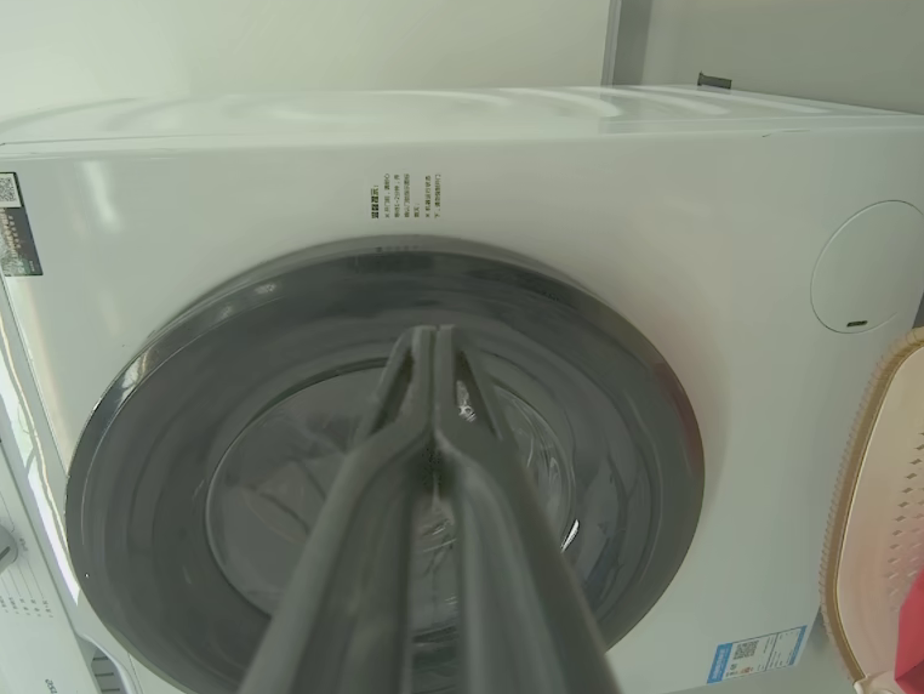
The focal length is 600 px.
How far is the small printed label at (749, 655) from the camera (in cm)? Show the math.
Real size ≈ 10.5 cm
Edges: (712, 664), (802, 644)
Size in pixels = √((802 - 712)² + (664 - 644)²) = 92 px
Distance from the camera = focal length × real size / size in pixels = 600 × 10.5 / 92 = 68.5 cm
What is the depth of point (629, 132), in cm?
40.9
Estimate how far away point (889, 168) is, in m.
0.434
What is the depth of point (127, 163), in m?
0.369
